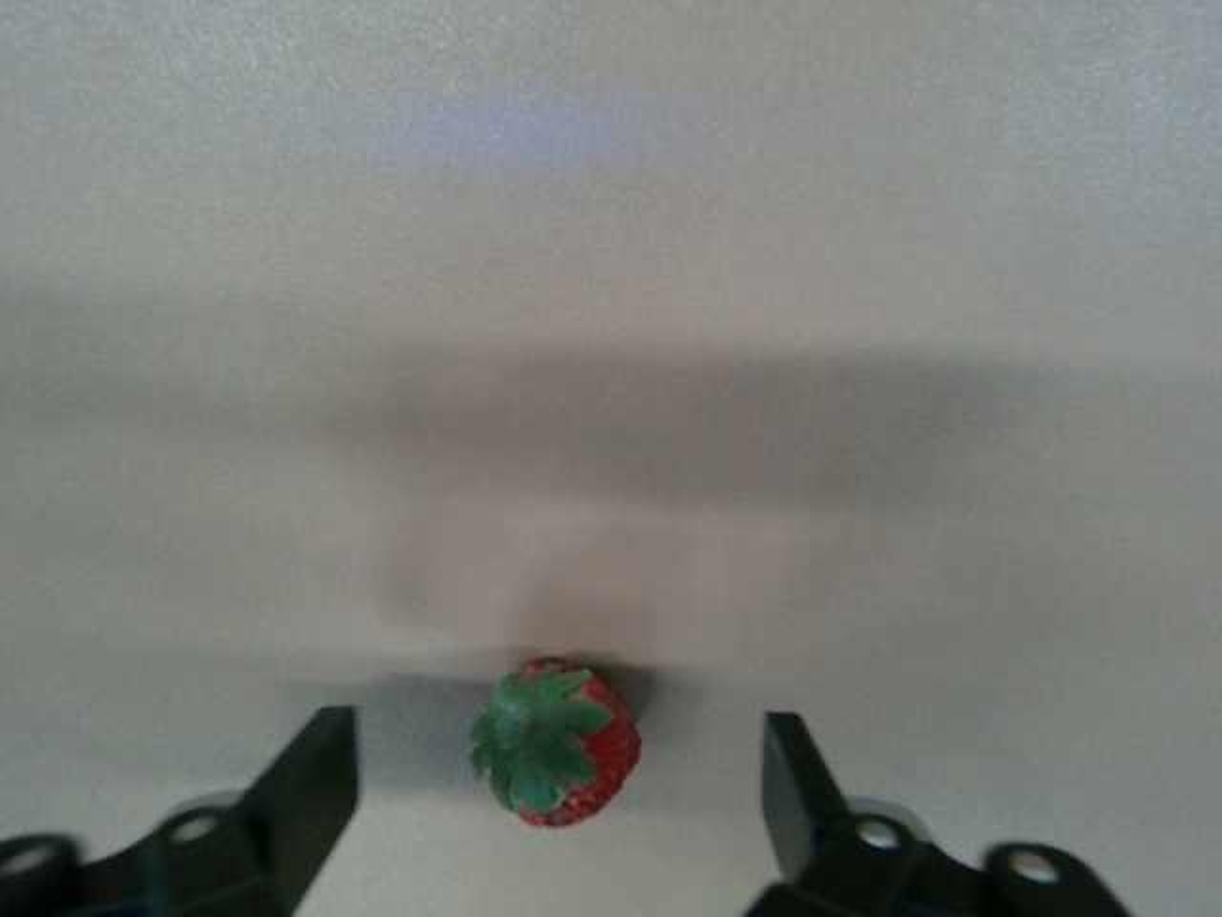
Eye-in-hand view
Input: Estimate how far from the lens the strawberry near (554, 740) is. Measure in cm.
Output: 14.3 cm
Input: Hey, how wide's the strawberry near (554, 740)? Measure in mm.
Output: 31 mm
